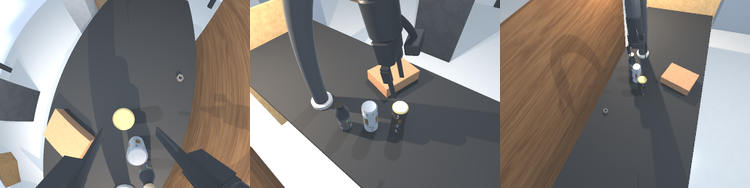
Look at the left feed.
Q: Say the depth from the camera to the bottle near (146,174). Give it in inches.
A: It's about 9 in away.
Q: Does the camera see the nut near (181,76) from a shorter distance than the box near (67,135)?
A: No.
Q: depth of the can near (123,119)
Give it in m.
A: The can near (123,119) sits about 0.24 m away.
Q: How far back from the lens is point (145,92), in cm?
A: Maybe 38 cm.
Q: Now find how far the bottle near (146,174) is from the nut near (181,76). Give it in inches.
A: They're about 15 in apart.
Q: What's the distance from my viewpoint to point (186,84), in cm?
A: Looks like 37 cm.
